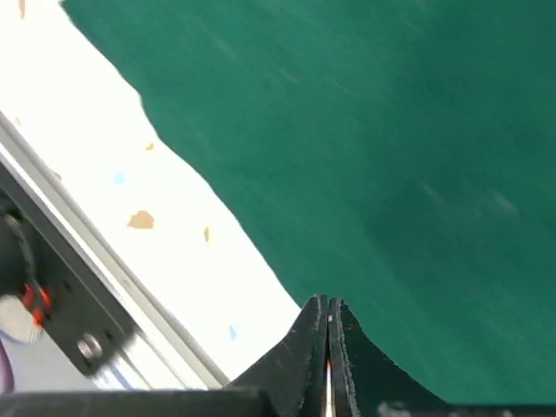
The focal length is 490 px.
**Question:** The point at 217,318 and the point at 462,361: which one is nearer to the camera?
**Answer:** The point at 462,361

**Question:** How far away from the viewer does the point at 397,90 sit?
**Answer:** 0.173 m

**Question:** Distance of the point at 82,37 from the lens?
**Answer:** 0.251 m

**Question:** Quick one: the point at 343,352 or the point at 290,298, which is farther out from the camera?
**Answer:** The point at 290,298

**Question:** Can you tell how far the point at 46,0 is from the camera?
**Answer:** 0.257 m

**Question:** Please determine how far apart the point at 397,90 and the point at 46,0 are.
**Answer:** 0.184 m

